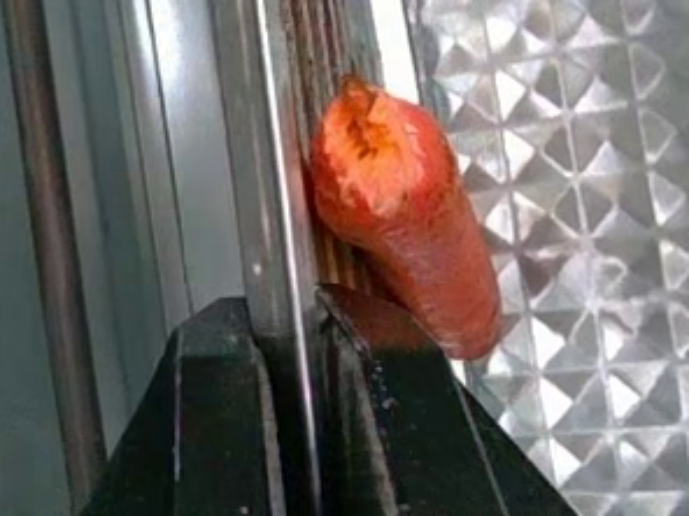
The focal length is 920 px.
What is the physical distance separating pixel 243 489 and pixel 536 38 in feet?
0.593

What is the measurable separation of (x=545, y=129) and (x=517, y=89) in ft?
0.037

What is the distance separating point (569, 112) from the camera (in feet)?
0.737

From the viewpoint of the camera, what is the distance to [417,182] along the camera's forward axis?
92mm

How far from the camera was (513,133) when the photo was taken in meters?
0.224

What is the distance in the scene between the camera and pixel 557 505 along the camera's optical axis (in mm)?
68

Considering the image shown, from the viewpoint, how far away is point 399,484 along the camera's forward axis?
0.214 feet

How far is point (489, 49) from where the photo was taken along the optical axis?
224mm

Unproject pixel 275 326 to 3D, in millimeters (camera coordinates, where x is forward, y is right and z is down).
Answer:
(81, -6, 6)

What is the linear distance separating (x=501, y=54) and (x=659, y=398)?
0.284 feet

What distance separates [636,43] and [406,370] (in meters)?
0.171

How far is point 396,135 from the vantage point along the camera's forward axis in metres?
0.092

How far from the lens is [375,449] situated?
0.068 metres

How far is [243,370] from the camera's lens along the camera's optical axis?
0.243ft

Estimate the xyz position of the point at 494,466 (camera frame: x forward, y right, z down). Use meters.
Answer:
(0.068, 0.010, 0.015)

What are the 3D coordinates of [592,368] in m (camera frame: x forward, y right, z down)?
(0.222, 0.055, 0.025)

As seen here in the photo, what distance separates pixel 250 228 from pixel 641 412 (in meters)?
0.164
